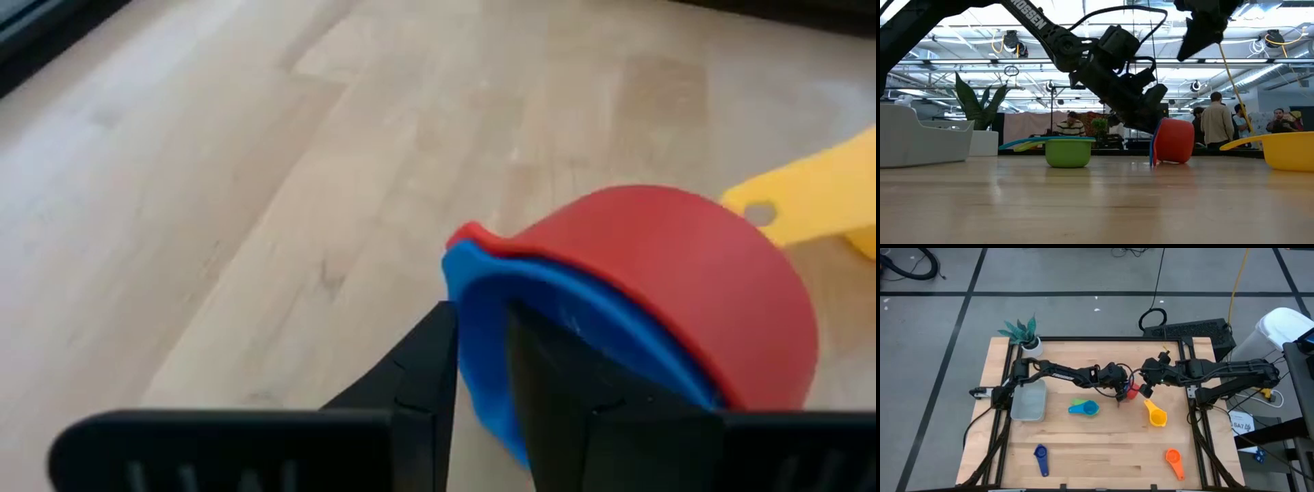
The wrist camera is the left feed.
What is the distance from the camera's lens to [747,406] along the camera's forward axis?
7.4cm

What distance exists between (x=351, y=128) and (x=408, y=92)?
39 mm

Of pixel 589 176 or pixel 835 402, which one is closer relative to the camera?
pixel 835 402

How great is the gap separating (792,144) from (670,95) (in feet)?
0.208

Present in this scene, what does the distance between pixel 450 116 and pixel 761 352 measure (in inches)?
7.01

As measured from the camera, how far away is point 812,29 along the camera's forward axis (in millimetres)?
280

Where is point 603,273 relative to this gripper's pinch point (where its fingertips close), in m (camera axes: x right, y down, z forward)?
(0.019, -0.015, -0.030)

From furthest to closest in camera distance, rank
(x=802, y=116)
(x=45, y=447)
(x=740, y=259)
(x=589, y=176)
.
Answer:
(x=802, y=116) > (x=589, y=176) > (x=45, y=447) > (x=740, y=259)

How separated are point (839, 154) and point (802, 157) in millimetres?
66

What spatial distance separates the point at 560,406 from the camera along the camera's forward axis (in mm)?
70

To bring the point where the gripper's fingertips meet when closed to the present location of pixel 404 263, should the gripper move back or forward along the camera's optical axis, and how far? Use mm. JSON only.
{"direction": "forward", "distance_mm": 68}

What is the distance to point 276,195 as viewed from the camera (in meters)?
0.194

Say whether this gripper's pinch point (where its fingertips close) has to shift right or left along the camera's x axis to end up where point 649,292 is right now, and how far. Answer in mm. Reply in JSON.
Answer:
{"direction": "right", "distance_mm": 26}

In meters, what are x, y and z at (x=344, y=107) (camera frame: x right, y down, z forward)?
(-0.049, -0.073, 0.226)

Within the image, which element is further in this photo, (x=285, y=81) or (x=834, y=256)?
(x=285, y=81)

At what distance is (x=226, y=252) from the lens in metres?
0.177

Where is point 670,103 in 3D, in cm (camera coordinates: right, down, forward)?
(12.4, -7.9, 23.7)

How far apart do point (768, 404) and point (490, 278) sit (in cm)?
5.7

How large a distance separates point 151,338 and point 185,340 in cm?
1.3

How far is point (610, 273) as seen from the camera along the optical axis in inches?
3.11

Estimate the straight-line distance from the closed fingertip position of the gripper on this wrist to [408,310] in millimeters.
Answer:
62

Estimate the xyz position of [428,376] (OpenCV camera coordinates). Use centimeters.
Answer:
(-0.2, 2.0, 6.9)

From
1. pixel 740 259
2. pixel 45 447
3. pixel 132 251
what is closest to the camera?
pixel 740 259

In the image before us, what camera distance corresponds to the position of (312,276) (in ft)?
0.568

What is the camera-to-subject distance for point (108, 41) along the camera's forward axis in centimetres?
24.8

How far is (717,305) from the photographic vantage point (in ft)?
0.257

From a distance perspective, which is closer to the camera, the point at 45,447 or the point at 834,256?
the point at 45,447
